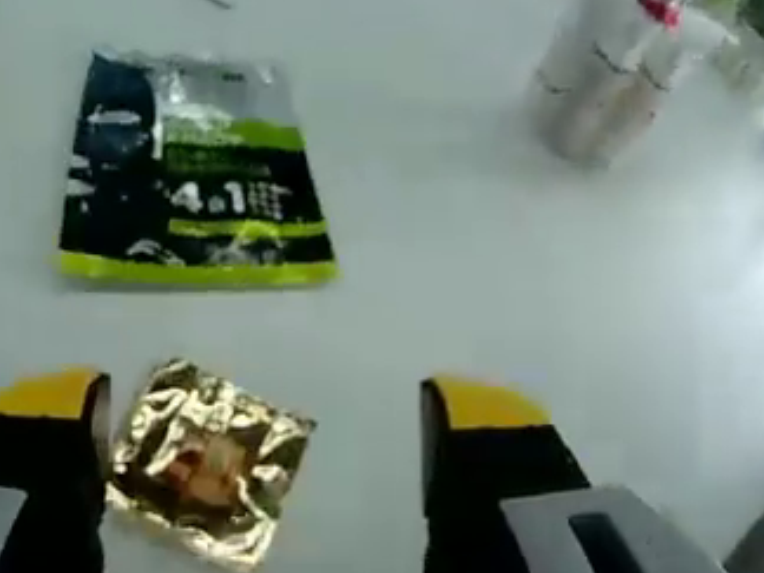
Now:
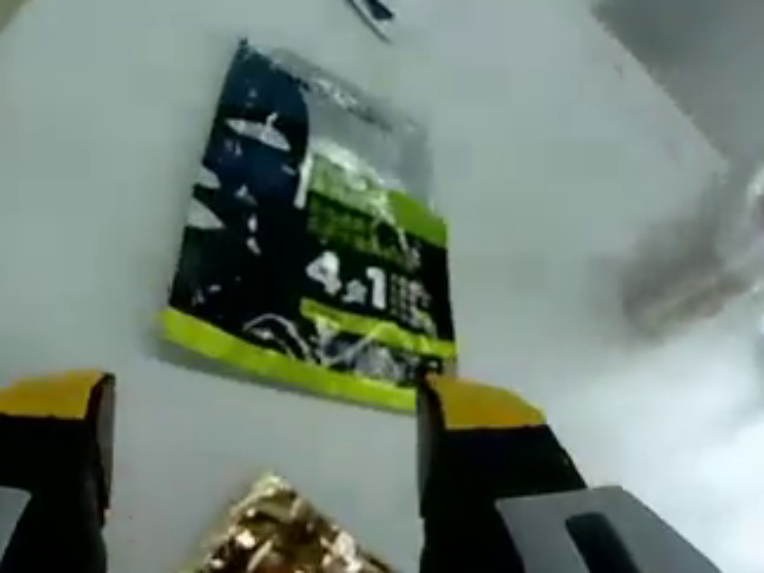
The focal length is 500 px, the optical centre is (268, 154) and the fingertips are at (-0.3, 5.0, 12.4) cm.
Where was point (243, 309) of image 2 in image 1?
[122, 241]
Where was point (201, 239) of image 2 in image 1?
[79, 202]
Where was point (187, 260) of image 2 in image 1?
[70, 219]
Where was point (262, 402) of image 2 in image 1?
[150, 301]
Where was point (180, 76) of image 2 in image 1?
[54, 95]
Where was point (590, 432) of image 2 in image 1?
[535, 281]
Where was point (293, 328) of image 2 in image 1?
[166, 244]
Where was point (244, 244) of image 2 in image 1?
[114, 196]
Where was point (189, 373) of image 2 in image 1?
[90, 295]
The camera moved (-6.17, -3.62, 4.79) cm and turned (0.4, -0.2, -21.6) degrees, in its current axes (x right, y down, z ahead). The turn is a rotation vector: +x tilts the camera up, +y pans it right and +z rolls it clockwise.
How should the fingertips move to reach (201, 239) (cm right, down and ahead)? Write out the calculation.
In image 1: (79, 202)
Lens distortion: too large to triangulate
Estimated depth: about 15.7 cm
Right of the camera = (x - centre x) * depth / focal length = (201 - 268) * 15.7 / 500 = -2.1 cm
Down from the camera = (y - centre y) * depth / focal length = (239 - 154) * 15.7 / 500 = 2.7 cm
From the fingertips = (right, down, depth) - fingertips = (-2.1, 2.7, 15.7) - (-0.3, 5.0, 12.4) = (-1.8, -2.3, 3.3) cm
Between the fingers? no
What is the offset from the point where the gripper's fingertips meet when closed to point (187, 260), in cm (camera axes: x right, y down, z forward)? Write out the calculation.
In image 1: (70, 219)
Lens distortion: too large to triangulate
Estimated depth: about 14.9 cm
Right of the camera: about -2.5 cm
Down from the camera: about 3.3 cm
From the fingertips = (right, down, depth) - fingertips = (-2.5, 3.3, 14.9) - (-0.3, 5.0, 12.4) = (-2.2, -1.7, 2.5) cm
Between the fingers? no
